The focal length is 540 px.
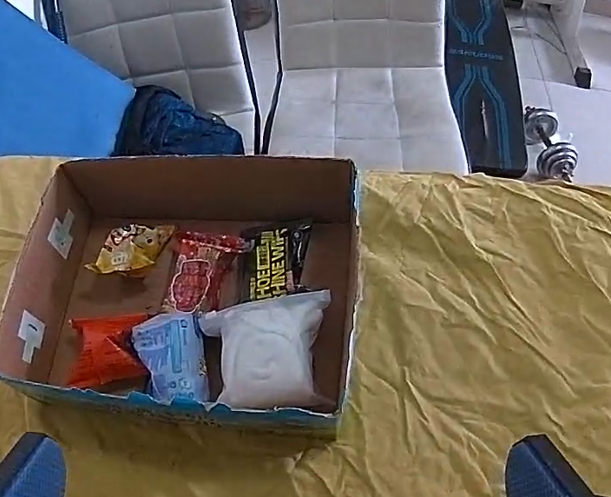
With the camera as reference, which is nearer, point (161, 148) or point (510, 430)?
point (510, 430)

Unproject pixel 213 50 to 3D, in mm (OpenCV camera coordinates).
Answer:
(-190, -415, 1064)

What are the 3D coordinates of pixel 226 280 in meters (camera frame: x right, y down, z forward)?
(-0.084, 0.034, 0.577)

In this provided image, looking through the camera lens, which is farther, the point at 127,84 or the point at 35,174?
the point at 127,84

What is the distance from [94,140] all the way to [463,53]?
3.807ft

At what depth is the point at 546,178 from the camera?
148.3cm

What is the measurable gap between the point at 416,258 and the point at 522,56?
1595 millimetres

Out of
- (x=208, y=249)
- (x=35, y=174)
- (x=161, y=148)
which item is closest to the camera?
(x=208, y=249)

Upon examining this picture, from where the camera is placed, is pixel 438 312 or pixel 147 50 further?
pixel 147 50

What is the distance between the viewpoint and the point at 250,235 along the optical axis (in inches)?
23.54

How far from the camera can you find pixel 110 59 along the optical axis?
1.070 metres

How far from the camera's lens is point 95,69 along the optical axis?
978 mm

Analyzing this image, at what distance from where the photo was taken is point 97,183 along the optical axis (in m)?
0.587

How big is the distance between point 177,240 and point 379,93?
74.2cm

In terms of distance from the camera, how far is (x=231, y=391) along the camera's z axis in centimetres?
47.2

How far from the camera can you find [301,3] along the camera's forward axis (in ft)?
3.653

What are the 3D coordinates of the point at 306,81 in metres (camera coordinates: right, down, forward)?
(0.005, -0.392, 1.223)

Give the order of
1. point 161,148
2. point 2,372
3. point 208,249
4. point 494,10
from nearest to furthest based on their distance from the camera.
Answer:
point 2,372, point 208,249, point 161,148, point 494,10

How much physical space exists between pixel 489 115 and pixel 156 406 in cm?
133.3

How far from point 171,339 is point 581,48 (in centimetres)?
203.0

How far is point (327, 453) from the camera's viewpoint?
481 mm

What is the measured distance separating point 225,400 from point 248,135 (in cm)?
78.1

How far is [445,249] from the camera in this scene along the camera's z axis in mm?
584
